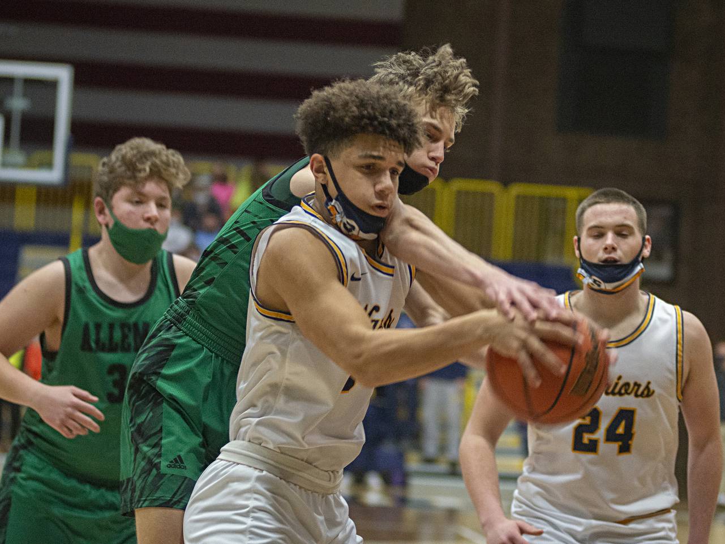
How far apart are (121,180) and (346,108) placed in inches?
66.4

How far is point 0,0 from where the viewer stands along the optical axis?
1669 cm

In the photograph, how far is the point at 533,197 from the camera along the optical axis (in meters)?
16.4

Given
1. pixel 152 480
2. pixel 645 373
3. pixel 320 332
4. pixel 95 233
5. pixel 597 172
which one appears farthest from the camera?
pixel 597 172

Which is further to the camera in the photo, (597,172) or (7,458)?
(597,172)

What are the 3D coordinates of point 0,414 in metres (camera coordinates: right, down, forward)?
(-4.55, 1.79, 12.18)

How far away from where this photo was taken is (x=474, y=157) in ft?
58.5

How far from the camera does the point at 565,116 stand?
18.1 m

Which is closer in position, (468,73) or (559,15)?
(468,73)

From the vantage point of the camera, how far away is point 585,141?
1798 centimetres

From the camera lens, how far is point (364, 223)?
2.46 metres

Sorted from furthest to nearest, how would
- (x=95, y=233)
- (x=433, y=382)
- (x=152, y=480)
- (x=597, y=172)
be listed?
1. (x=597, y=172)
2. (x=95, y=233)
3. (x=433, y=382)
4. (x=152, y=480)

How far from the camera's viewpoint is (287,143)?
17222 millimetres

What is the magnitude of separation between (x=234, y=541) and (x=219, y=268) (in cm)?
85

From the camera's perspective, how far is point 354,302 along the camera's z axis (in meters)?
2.25

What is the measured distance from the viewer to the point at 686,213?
17917mm

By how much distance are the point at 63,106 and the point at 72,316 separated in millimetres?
9011

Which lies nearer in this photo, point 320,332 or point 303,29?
point 320,332

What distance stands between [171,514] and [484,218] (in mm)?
14018

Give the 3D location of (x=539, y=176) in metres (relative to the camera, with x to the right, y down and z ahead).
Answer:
(3.24, -1.75, 17.86)

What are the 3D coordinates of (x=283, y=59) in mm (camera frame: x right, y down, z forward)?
(-1418, -3836, 17550)

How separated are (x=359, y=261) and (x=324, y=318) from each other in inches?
10.9

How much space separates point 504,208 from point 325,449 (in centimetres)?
1418
